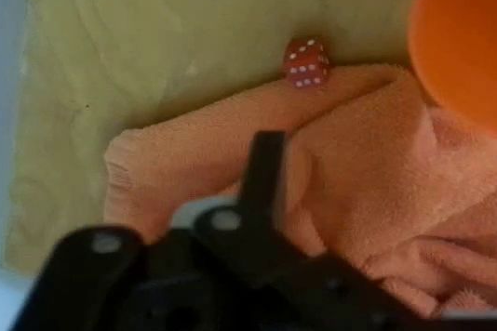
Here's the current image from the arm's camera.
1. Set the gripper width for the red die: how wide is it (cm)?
2.0 cm
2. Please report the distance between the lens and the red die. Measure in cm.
27.8 cm
